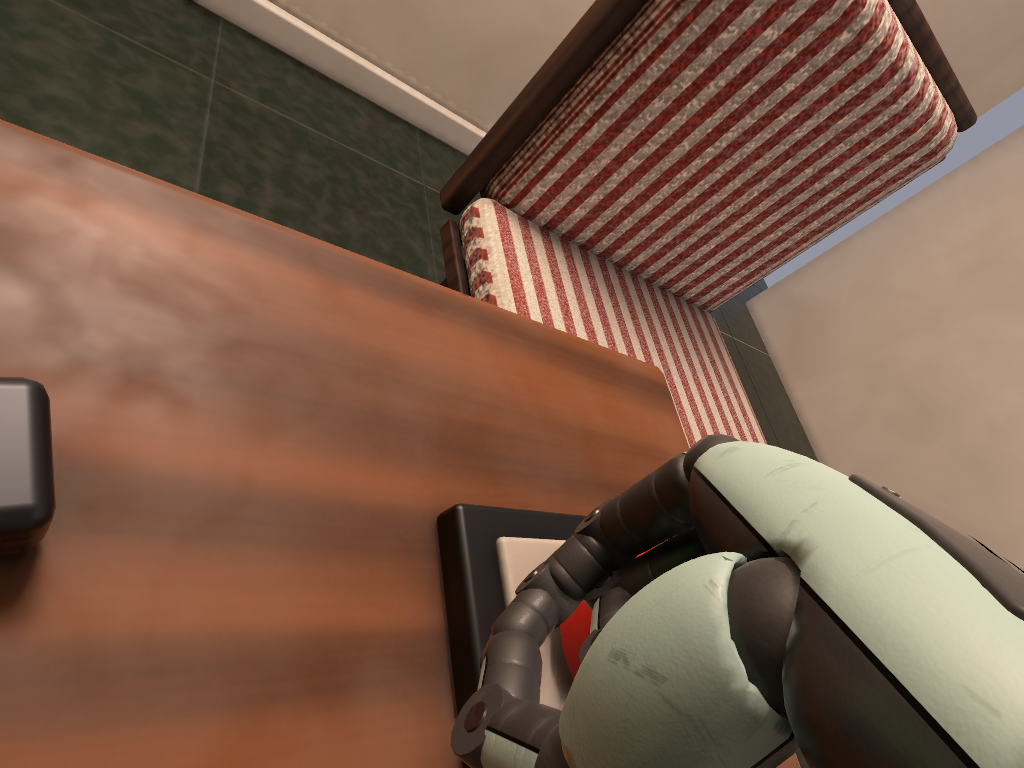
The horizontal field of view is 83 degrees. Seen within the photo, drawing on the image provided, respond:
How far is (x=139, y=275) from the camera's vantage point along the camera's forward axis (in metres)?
0.18

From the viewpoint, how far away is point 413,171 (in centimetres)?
177.1

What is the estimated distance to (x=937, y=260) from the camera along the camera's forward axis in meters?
2.61

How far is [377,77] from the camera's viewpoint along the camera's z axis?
1.74 m

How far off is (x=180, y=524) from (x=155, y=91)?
147.8 centimetres

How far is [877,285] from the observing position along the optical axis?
2.78 m

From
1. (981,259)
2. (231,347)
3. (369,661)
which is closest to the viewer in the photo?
(369,661)

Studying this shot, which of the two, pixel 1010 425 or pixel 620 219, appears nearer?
pixel 620 219

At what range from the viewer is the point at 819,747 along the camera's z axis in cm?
5.7

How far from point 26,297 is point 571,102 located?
2.790 feet

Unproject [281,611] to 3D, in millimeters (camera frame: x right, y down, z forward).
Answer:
(-63, 62, 159)

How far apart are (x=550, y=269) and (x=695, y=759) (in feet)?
3.15

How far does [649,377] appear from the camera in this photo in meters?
0.36

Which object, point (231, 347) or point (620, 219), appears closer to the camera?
point (231, 347)

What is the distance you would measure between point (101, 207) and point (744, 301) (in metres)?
3.46

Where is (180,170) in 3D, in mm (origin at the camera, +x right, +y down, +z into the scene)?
(-691, -445, 1211)

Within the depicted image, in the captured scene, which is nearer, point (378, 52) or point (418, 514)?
point (418, 514)

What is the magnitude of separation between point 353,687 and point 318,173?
153.1cm

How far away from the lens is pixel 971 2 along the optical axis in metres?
1.88

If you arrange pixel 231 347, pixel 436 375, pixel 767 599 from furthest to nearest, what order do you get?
pixel 436 375, pixel 231 347, pixel 767 599

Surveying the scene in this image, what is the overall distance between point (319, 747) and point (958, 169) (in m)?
3.39

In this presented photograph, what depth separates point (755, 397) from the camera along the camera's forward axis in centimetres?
269.1

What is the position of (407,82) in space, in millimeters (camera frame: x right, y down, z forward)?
(-324, -934, 1800)
